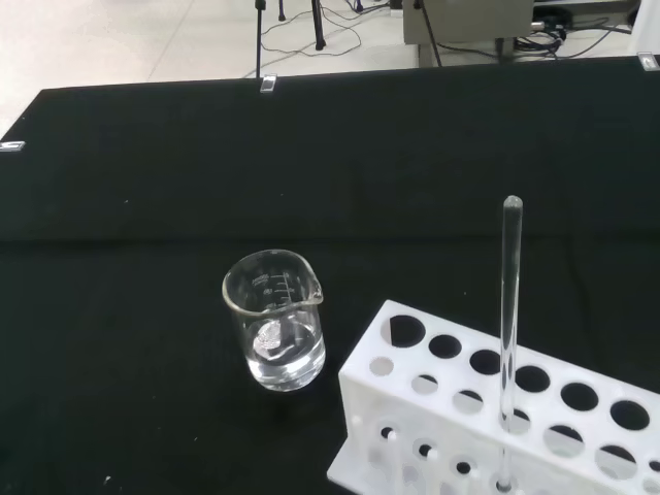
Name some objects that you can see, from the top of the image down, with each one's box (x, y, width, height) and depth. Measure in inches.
1. metal table clip: [260, 74, 17, 20]; 35.1 in
2. metal table clip: [0, 141, 25, 12]; 32.7 in
3. glass stirring rod: [497, 196, 26, 297]; 10.6 in
4. glass beaker: [223, 250, 102, 141]; 20.4 in
5. white test tube rack: [328, 301, 332, 194]; 15.6 in

